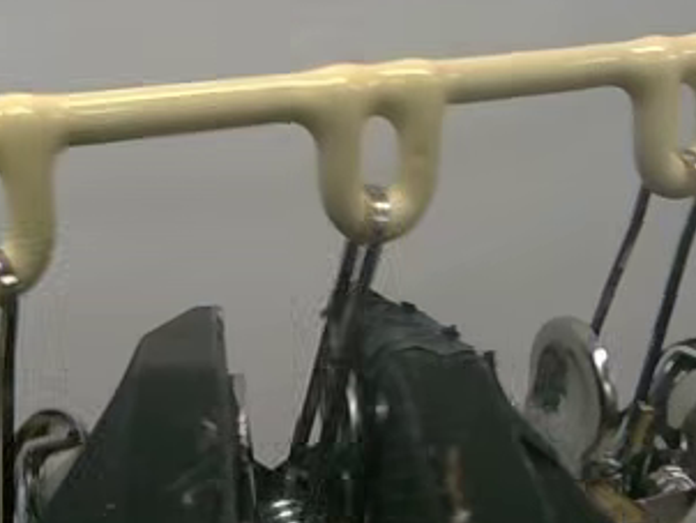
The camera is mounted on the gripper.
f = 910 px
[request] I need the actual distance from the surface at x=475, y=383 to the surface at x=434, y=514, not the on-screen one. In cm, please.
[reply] 1.7 cm
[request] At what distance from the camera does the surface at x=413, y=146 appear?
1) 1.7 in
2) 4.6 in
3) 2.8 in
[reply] 2
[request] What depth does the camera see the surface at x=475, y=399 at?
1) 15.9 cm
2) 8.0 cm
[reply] 2
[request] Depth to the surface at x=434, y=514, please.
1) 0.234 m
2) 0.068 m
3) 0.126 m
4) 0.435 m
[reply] 2
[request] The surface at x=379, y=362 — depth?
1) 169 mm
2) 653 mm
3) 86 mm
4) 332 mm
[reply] 3
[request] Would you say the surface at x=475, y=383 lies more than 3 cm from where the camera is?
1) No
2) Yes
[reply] 2
